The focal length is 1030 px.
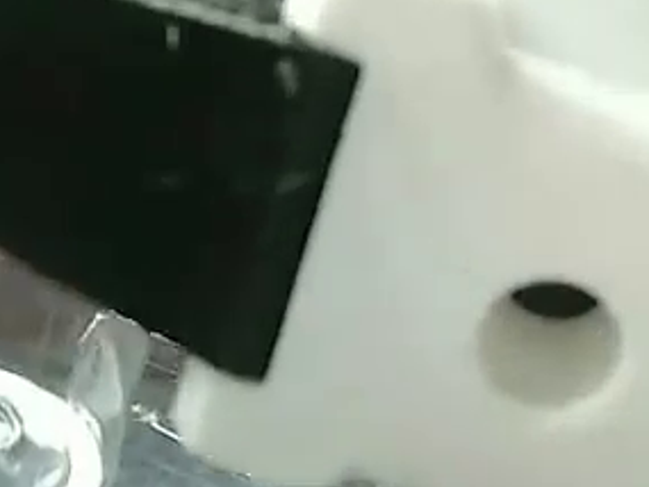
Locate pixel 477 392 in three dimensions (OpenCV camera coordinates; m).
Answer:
(0.011, 0.011, 0.076)

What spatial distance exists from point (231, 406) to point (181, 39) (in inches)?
1.09

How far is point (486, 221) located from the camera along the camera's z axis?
0.236ft

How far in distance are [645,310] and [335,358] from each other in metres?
0.023

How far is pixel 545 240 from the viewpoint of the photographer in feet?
0.234

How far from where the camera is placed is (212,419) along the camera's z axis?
0.265 feet

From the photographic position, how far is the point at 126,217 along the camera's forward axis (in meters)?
0.077

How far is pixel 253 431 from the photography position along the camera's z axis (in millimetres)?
80

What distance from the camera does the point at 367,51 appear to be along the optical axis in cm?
7.0

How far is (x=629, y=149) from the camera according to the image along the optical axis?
0.226 feet

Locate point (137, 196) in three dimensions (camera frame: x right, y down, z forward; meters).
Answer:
(-0.013, -0.003, 0.076)

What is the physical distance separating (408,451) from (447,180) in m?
0.022

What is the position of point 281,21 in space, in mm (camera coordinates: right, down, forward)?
(-3, -16, 76)

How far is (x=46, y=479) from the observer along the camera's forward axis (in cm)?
29.2

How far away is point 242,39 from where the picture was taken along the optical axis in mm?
71
